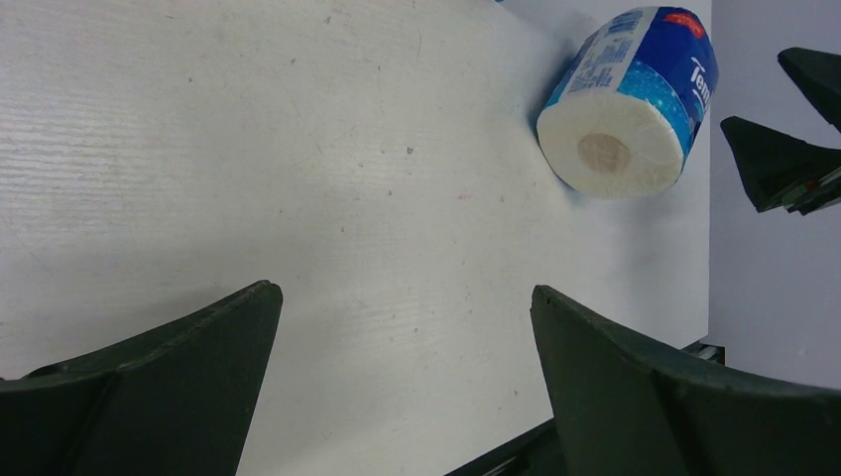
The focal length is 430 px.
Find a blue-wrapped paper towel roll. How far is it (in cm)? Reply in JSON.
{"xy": [620, 118], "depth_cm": 29.3}
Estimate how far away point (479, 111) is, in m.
0.311
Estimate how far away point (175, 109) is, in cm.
18.7
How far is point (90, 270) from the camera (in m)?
0.169
